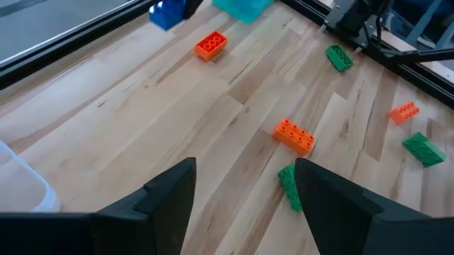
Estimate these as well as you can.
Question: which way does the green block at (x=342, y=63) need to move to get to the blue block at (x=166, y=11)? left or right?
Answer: Left

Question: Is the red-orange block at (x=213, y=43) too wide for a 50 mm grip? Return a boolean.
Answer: False

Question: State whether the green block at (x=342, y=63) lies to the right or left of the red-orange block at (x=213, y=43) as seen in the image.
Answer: Right

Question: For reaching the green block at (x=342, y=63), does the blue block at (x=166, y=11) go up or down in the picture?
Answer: Down

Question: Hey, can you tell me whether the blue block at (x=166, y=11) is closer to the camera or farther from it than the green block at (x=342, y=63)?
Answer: Closer

